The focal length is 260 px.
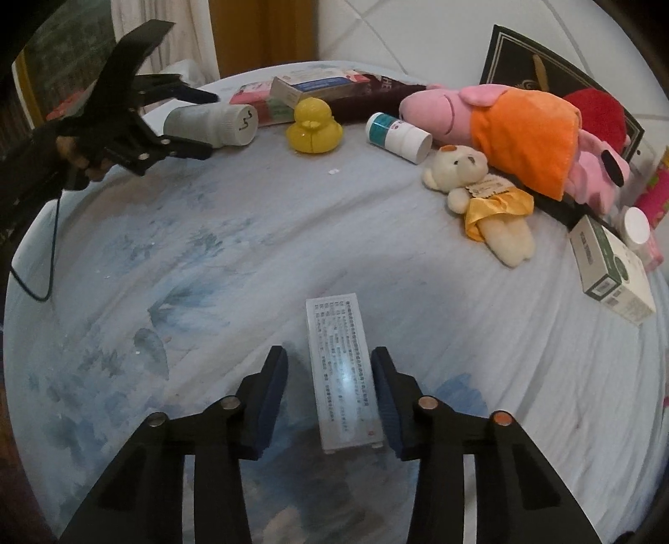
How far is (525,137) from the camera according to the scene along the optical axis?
0.433 feet

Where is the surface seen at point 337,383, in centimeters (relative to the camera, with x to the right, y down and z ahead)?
(0.3, 4.2, 10.4)

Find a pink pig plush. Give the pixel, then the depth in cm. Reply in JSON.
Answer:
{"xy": [501, 121], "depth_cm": 14.3}

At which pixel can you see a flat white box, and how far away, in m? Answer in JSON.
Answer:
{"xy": [341, 372], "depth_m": 0.106}

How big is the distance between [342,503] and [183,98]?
0.36 meters

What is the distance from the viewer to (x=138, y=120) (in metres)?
0.14

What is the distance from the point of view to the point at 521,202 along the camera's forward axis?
0.15m

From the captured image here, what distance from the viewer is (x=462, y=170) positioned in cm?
16.3

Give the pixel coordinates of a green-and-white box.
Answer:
(610,272)

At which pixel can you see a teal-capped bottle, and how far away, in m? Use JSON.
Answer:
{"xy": [397, 134], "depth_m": 0.193}

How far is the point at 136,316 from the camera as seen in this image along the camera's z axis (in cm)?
13.5

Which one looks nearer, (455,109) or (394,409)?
(394,409)

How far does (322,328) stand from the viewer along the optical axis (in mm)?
117

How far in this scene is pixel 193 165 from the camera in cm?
21.8

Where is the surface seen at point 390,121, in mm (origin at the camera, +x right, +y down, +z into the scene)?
(55, -149, 196)

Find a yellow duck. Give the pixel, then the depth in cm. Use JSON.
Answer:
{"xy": [314, 125], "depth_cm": 18.6}

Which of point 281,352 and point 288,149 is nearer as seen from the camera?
point 281,352

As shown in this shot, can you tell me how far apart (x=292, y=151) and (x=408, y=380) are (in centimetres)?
21.8

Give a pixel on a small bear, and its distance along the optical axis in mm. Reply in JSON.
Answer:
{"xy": [485, 196], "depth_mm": 155}

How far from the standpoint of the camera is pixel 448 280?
0.15 meters

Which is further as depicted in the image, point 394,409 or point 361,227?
point 361,227

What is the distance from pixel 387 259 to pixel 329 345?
70 mm
